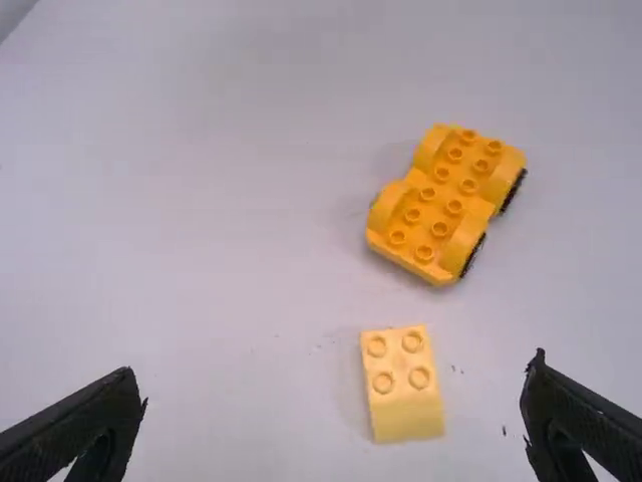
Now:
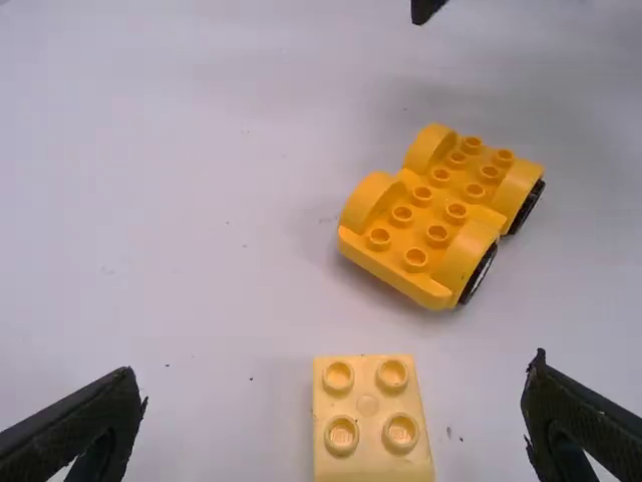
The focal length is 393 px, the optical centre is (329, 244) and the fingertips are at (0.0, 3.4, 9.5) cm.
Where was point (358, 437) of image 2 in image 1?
[394, 382]
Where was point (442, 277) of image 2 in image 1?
[445, 265]
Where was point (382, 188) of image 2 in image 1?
[397, 197]
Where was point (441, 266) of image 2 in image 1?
[444, 258]
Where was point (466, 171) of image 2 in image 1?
[463, 165]
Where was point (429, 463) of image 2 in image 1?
[439, 393]
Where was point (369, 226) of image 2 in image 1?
[389, 227]
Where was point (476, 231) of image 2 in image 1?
[469, 227]
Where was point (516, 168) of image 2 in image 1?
[503, 160]
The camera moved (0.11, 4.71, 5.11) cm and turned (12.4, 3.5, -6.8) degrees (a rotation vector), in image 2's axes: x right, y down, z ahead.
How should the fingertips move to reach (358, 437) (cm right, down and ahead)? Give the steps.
Same point in image 1: (394, 382)
Lens distortion: small
Without the rotation = (394, 382) rotated by (-12.4, -3.5, 6.8) degrees = (351, 492)
Shift in y = 492 - 437 = 55 px
Pixels from centre = 492 - 244 = 248 px
Depth = (focal length * move down - pixels from centre * move ahead) / shift = (393 * 4.71 - 248 * 5.11) / 55 = (1851.03 - 1267.28) / 55 = 583.75 / 55 = 10.6 cm
Right of the camera = (x - centre x) * depth / focal length = (358 - 329) * 10.6 / 393 = 0.8 cm
Down from the camera = (y - centre y) * depth / focal length = (437 - 244) * 10.6 / 393 = 5.2 cm
From the fingertips = (right, down, depth) - fingertips = (0.8, 5.2, 10.6) - (0.0, 3.4, 9.5) = (0.8, 1.8, 1.1) cm
Between the fingers? no
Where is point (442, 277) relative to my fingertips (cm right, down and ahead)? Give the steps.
Same point in image 1: (445, 265)
Lens distortion: small
Without the rotation = (445, 265) rotated by (-12.4, -3.5, 6.8) degrees = (415, 364)
Shift in y = 364 - 277 = 87 px
Pixels from centre = 364 - 244 = 120 px
Depth = (focal length * move down - pixels from centre * move ahead) / shift = (393 * 4.71 - 120 * 5.11) / 87 = (1851.03 - 613.2) / 87 = 1237.83 / 87 = 14.2 cm
Right of the camera = (x - centre x) * depth / focal length = (442 - 329) * 14.2 / 393 = 4.1 cm
Down from the camera = (y - centre y) * depth / focal length = (277 - 244) * 14.2 / 393 = 1.2 cm
From the fingertips = (right, down, depth) - fingertips = (4.1, 1.2, 14.2) - (0.0, 3.4, 9.5) = (4.1, -2.2, 4.7) cm
Between the fingers? no
